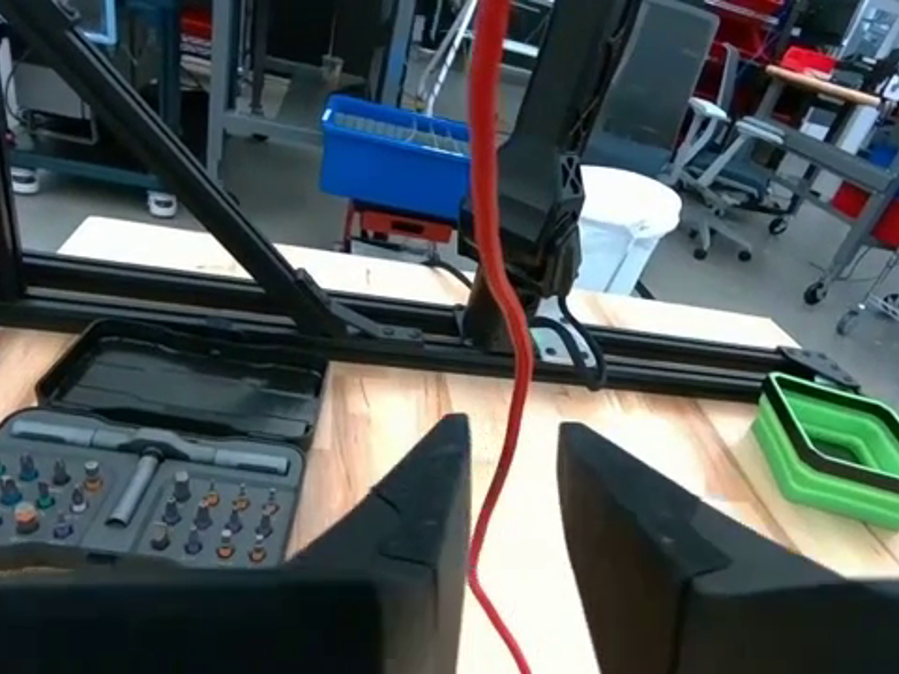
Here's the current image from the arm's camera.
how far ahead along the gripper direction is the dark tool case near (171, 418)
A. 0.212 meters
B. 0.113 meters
A
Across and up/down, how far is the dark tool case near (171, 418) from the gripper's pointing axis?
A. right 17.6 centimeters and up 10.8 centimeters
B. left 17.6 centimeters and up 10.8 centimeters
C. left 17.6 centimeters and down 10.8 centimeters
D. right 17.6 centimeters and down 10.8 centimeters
C
